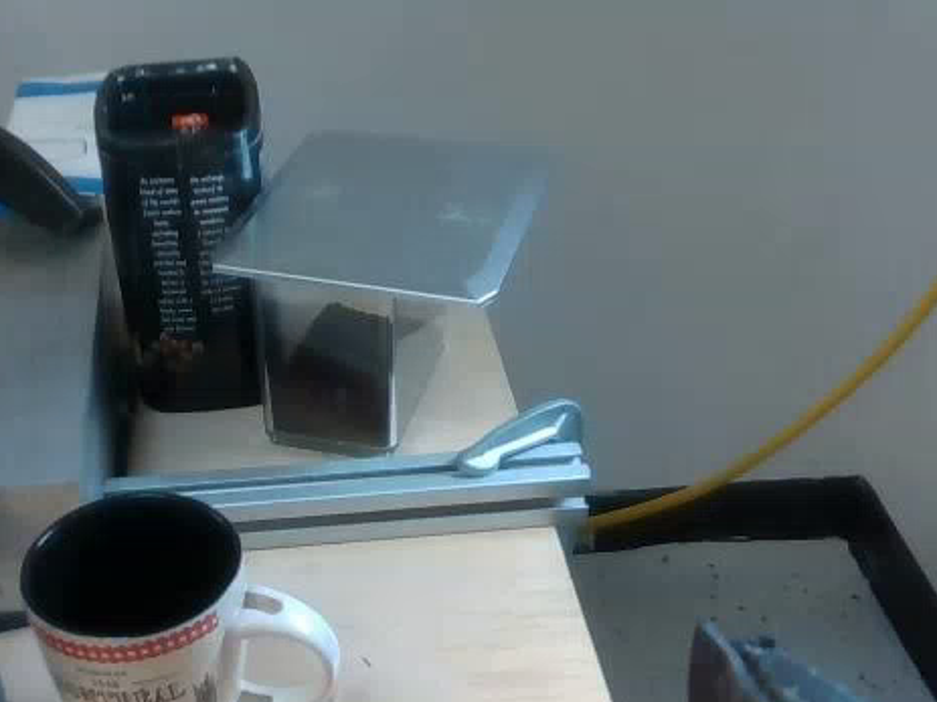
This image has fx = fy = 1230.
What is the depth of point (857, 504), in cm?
171.5
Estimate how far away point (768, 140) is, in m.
1.266
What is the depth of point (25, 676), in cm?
55.6
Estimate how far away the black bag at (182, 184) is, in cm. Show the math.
Actual size: about 18.6 cm
Edges: (173, 63), (200, 408)
Size in pixels = sqrt((200 - 173)^2 + (408 - 63)^2) = 346 px
Distance from the camera = focal length * actual size / size in pixels = 1230 * 18.6 / 346 = 66.1 cm
